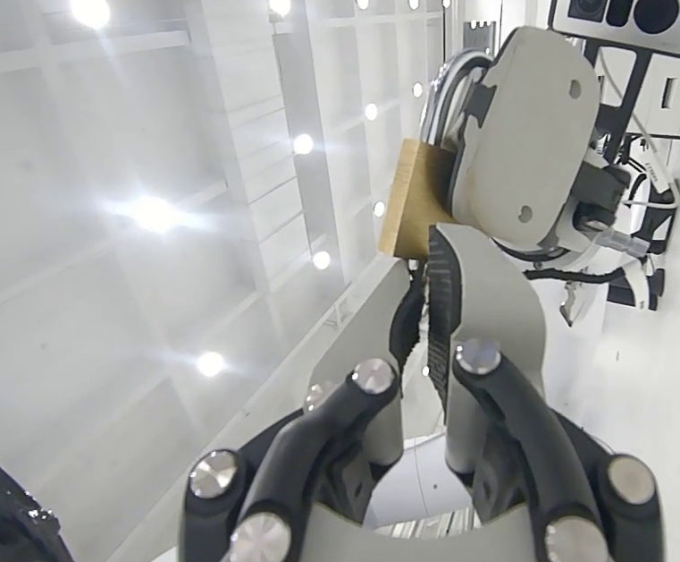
How far from the camera would you say point 491,3 is?
1) 5.38 metres 2) 8.83 metres
Answer:
1)
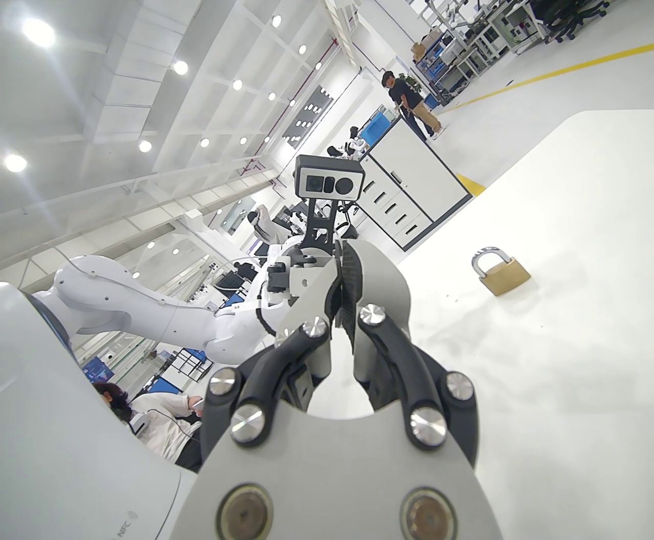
How far from the camera would you say point 202,186 is?
1) 1.21 metres 2) 5.57 metres 3) 2.60 metres
Answer:
2)
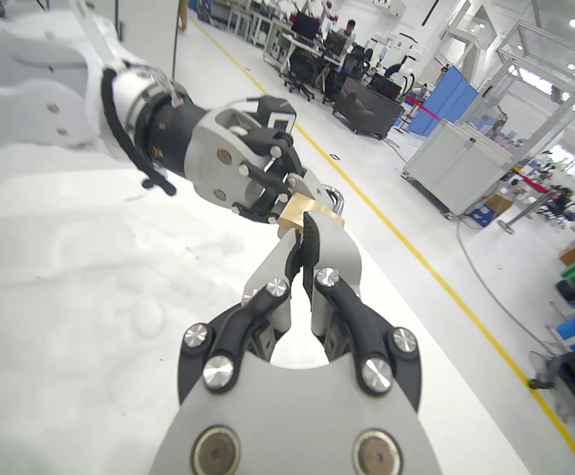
How far from the camera would you say point 506,337 is?
1) 1.11 metres 2) 0.55 metres 3) 1.59 metres 4) 0.78 metres
Answer:
3)
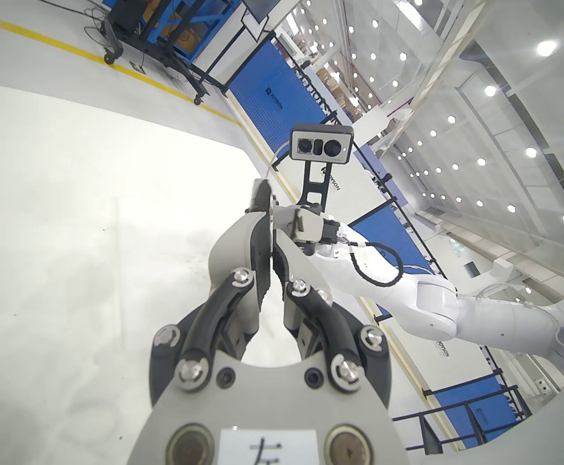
How far from the camera would you say point 178,13 is?
1) 2.02 metres 2) 1.02 metres
Answer:
1)
